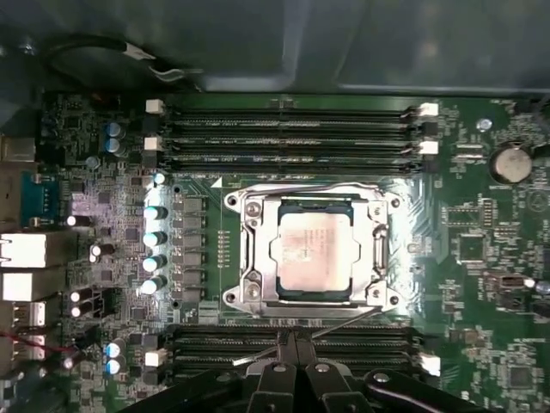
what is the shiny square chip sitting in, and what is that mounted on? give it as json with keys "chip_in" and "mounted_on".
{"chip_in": "metal socket frame", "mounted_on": "green circuit board"}

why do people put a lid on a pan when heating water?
it keeps the heat in so the water boils faster.

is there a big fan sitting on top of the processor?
no, there isn't

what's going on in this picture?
a dark gripper is reaching in over a green computer circuit board with long black slots and a shiny square chip in a metal frame.

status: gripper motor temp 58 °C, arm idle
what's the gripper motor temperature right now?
58 °c

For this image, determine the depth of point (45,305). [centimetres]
18.4 cm

